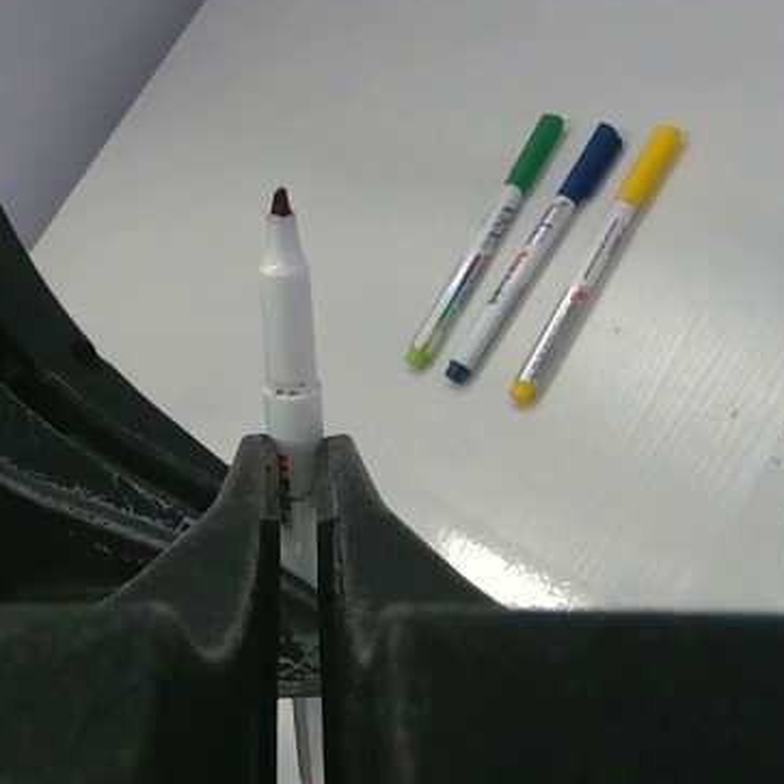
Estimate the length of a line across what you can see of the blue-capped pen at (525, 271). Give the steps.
Physical size ≈ 13.9 cm
Edges: (456, 383), (613, 131)
Size in pixels = sqrt((613 - 456)^2 + (383 - 131)^2) = 297 px
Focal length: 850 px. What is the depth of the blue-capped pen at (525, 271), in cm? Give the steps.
Depth = focal length * physical size / size in pixels = 850 * 13.9 / 297 = 39.8 cm
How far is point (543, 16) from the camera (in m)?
0.464
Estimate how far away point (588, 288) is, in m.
0.367
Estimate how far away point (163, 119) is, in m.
0.643
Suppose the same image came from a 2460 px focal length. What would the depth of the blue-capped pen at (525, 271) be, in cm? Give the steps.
Depth = focal length * physical size / size in pixels = 2460 * 13.9 / 297 = 115.1 cm
